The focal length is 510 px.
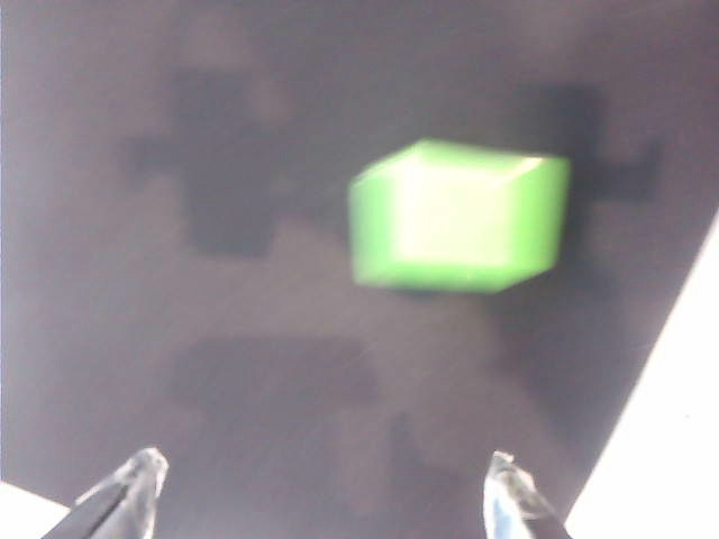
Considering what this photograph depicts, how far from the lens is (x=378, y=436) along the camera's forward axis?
0.221m

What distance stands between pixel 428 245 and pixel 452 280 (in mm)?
49

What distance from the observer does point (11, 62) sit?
19.3 cm

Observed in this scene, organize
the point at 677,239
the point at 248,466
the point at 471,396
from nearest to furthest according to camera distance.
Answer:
the point at 677,239
the point at 471,396
the point at 248,466

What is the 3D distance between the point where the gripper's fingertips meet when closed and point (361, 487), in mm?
148

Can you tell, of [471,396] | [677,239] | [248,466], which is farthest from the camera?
[248,466]

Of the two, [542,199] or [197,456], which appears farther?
[197,456]

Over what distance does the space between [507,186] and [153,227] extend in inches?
5.51

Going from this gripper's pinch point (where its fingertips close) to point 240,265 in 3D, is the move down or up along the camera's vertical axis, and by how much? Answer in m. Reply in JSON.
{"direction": "up", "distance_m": 0.040}

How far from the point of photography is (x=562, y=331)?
7.80 inches

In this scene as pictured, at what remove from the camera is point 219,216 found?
0.660ft

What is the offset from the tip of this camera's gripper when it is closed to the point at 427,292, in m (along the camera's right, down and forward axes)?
(0.032, -0.029, 0.105)

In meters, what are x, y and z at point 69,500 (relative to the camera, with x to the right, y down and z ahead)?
(-0.149, 0.114, 0.253)

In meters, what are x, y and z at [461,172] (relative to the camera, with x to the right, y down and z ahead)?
(0.026, -0.028, 0.145)

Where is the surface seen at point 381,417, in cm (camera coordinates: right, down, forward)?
(0.5, 6.3, 21.8)

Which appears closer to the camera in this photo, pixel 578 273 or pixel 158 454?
pixel 578 273

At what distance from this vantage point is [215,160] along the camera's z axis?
19.5cm

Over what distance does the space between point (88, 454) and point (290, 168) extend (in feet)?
0.559

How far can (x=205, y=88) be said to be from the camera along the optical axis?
188 millimetres

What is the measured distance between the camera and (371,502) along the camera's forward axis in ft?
0.759

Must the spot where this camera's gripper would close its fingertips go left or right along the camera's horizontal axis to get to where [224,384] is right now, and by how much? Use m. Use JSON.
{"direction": "left", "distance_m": 0.054}

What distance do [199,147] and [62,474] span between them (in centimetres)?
17.7

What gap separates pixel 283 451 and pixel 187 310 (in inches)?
3.01

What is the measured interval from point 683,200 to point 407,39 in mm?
111

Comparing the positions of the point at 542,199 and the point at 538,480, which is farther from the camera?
the point at 538,480

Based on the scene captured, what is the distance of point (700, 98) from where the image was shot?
6.68 inches

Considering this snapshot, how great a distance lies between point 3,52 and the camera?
192mm
